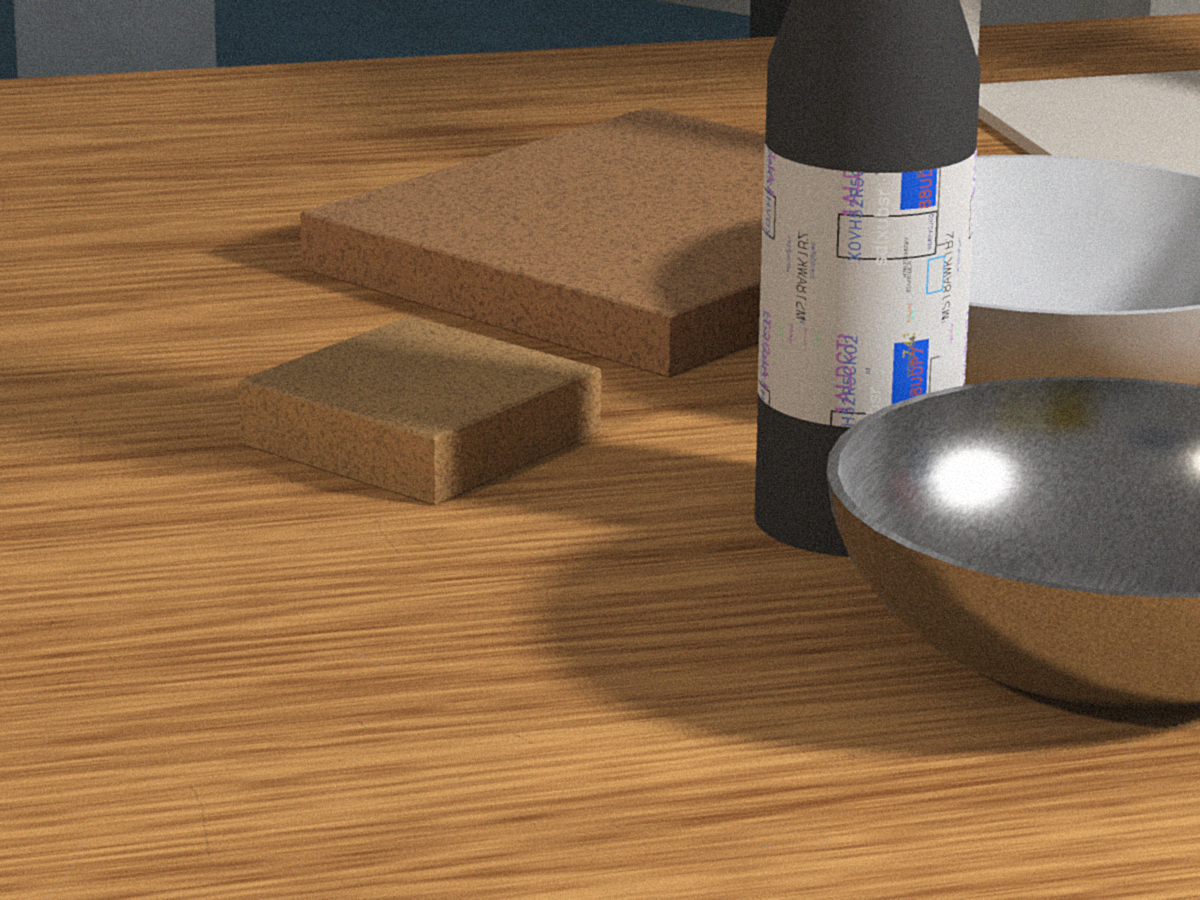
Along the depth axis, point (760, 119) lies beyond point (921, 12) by 0.489 meters.
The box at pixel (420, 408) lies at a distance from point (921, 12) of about 0.202 meters.
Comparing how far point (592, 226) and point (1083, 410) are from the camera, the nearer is point (1083, 410).
